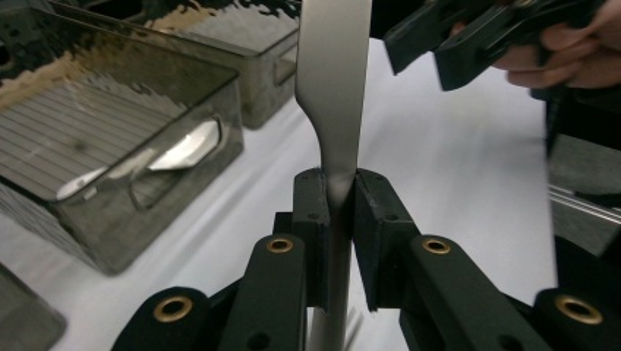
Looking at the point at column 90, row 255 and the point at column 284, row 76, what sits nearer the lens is the point at column 90, row 255.
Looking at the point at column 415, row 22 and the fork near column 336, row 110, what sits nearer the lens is the fork near column 336, row 110.
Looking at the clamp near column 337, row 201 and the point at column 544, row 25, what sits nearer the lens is the clamp near column 337, row 201.
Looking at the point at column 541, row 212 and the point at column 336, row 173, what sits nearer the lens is the point at column 336, row 173.
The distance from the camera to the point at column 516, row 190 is 27.9 cm.
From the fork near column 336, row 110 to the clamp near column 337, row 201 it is 2.9 cm.
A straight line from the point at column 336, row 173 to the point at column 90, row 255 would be 16.6 cm long.
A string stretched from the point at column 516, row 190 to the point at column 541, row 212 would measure 2.6 cm.
